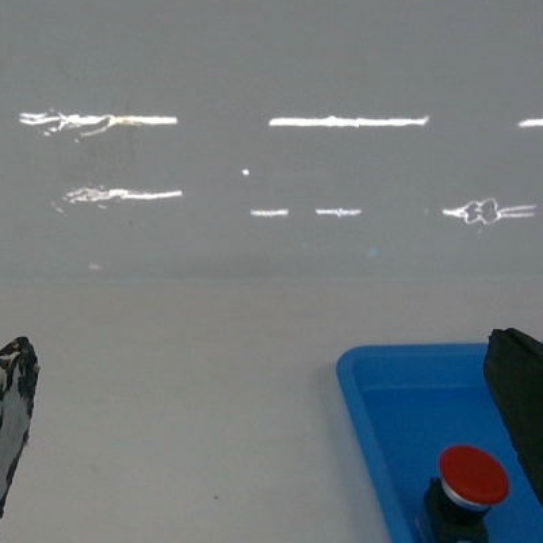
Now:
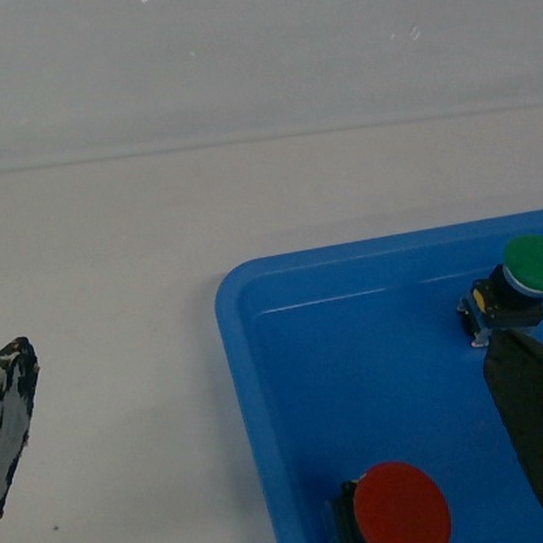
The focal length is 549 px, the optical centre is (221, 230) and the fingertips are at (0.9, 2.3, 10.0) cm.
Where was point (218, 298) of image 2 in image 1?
[338, 365]
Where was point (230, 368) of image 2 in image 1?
[348, 409]
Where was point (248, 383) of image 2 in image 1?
[361, 415]
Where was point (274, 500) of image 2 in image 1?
[382, 497]
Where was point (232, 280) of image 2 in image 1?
[348, 355]
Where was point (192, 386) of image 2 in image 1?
[316, 426]
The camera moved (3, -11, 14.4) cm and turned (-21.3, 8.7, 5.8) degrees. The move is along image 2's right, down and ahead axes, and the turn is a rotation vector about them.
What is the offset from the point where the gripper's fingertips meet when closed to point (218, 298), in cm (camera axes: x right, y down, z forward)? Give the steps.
In image 1: (338, 365)
Lens distortion: small
Corrected for the turn = (338, 365) rotated by (21.3, -8.7, -5.8) degrees = (253, 149)
Disparity in y = 149 - 298 = -149 px
Pixels from centre = 149 - 230 = -81 px
Depth = (focal length × move down - pixels from centre × move ahead) / disparity = (549 × (-11) - (-81) × 14.4) / (-149) = (-6039 - (-1166.4)) / (-149) = -4872.6 / (-149) = 32.7 cm
Right of the camera = (x - centre x) × depth / focal length = (218 - 221) × 32.7 / 549 = -0.2 cm
Down from the camera = (y - centre y) × depth / focal length = (298 - 230) × 32.7 / 549 = 4.1 cm
From the fingertips = (right, down, depth) - fingertips = (-0.2, 4.1, 32.7) - (0.9, 2.3, 10.0) = (-1.1, 1.8, 22.7) cm
Between the fingers? no
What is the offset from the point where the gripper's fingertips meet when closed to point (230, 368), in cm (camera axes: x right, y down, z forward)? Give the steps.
In image 1: (348, 409)
Lens distortion: small
Corrected for the turn = (348, 409) rotated by (21.3, -8.7, -5.8) degrees = (264, 189)
Disparity in y = 189 - 368 = -179 px
Pixels from centre = 189 - 230 = -41 px
Depth = (focal length × move down - pixels from centre × move ahead) / disparity = (549 × (-11) - (-41) × 14.4) / (-179) = (-6039 - (-590.4)) / (-179) = -5448.6 / (-179) = 30.4 cm
Right of the camera = (x - centre x) × depth / focal length = (230 - 221) × 30.4 / 549 = 0.5 cm
Down from the camera = (y - centre y) × depth / focal length = (368 - 230) × 30.4 / 549 = 7.6 cm
From the fingertips = (right, down, depth) - fingertips = (0.5, 7.6, 30.4) - (0.9, 2.3, 10.0) = (-0.4, 5.3, 20.4) cm
Between the fingers? no
